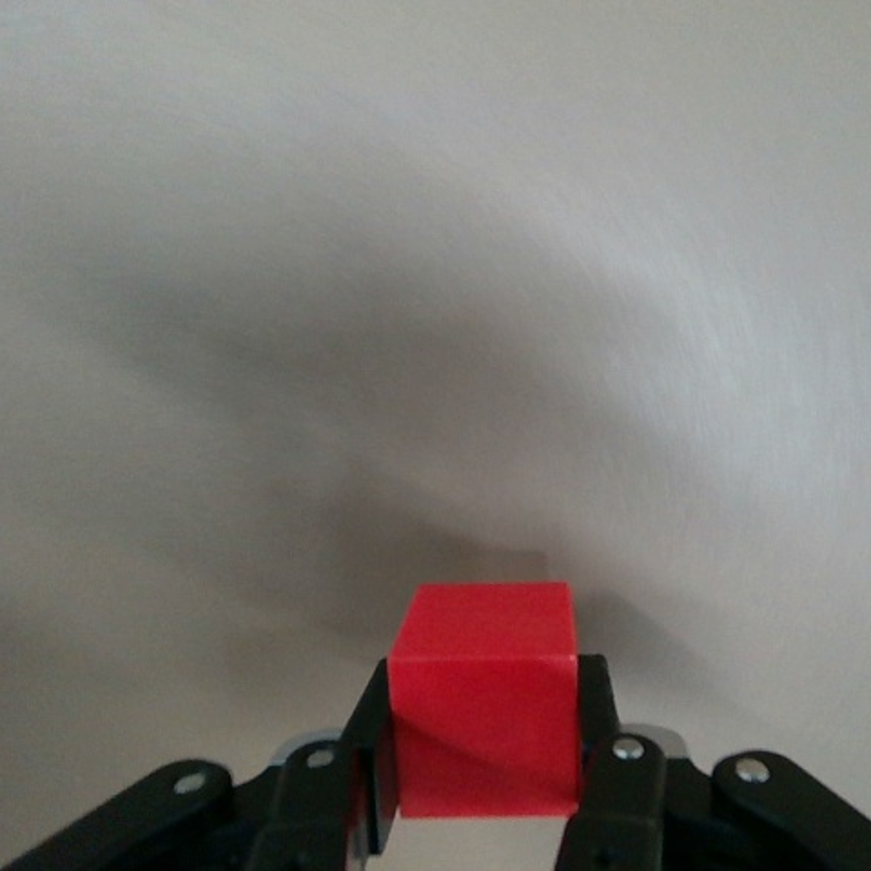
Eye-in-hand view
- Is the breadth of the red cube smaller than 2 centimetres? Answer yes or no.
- no
